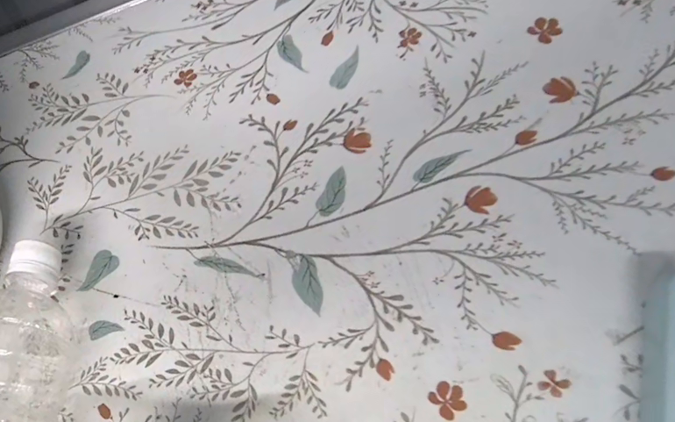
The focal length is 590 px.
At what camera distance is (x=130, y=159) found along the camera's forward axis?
38.9cm

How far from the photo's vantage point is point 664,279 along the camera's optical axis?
31.7cm

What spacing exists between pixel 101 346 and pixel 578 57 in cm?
30.8

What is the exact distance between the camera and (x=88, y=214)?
0.37 m

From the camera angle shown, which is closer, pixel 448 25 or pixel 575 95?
pixel 575 95

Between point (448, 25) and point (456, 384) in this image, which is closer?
point (456, 384)

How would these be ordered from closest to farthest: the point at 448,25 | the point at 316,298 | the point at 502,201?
1. the point at 316,298
2. the point at 502,201
3. the point at 448,25

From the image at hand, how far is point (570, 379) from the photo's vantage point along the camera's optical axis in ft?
1.04

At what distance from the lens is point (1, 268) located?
0.35m

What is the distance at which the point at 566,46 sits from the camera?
404 mm

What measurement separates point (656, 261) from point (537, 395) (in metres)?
0.08

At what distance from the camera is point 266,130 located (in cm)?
39.2

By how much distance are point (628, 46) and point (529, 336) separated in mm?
165

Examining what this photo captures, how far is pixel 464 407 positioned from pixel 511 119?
15.5 cm

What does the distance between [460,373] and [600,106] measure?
15.7 centimetres

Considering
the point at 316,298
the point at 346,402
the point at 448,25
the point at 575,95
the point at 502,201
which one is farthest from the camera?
the point at 448,25

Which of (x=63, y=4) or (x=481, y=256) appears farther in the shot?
(x=63, y=4)

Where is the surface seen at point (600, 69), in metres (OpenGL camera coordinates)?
(0.129, 0.066, -0.396)

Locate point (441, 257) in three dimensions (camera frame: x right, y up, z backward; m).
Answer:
(0.049, -0.025, -0.348)

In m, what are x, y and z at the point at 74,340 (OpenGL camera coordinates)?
(-0.158, -0.073, -0.329)

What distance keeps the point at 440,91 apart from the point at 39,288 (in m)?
0.26

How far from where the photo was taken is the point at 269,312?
0.34 m

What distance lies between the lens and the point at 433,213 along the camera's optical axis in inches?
14.18
